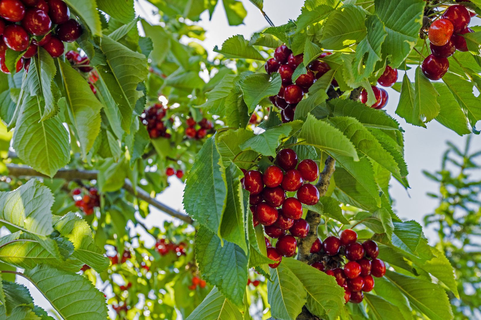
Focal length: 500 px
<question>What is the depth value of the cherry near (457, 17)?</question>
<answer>Approx. 47.8 centimetres.</answer>
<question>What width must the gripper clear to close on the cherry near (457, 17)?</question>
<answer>Approx. 2.7 centimetres.</answer>
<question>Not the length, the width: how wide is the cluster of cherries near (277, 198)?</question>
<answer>Approx. 6.6 centimetres.</answer>
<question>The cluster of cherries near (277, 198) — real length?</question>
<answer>Approx. 11.6 centimetres.</answer>
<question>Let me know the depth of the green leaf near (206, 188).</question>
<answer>Approx. 43.4 centimetres.</answer>
